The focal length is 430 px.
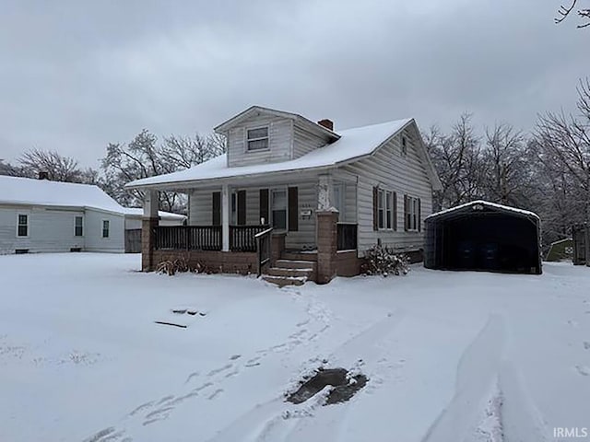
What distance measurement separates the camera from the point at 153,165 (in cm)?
4247

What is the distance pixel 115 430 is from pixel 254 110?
11884 millimetres

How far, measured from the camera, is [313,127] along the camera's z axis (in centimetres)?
1436

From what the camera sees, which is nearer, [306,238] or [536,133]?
[306,238]

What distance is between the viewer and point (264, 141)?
46.6 ft

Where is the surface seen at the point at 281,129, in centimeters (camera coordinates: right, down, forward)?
(-43, -295, 1380)

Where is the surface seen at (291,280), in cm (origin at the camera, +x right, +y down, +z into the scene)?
(-8, 154, 1112)

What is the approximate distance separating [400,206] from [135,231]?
56.6 ft

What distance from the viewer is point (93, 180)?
47969mm

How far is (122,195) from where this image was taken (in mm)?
45219

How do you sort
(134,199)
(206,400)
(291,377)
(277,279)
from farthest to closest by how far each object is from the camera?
1. (134,199)
2. (277,279)
3. (291,377)
4. (206,400)

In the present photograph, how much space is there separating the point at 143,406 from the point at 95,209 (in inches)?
1006

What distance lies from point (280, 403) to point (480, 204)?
41.8 ft

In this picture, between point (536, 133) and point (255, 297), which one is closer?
point (255, 297)

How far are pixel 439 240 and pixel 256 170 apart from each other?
347 inches

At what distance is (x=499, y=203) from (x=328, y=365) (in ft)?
93.6

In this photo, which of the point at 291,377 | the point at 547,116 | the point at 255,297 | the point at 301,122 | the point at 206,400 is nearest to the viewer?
the point at 206,400

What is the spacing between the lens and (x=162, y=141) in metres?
44.0

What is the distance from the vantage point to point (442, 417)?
3.73 m

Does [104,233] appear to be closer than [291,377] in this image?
No

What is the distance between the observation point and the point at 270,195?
1528 cm

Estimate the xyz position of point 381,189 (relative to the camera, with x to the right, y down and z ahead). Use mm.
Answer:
(3045, -1124, 15133)

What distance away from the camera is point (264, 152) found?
14.1 m
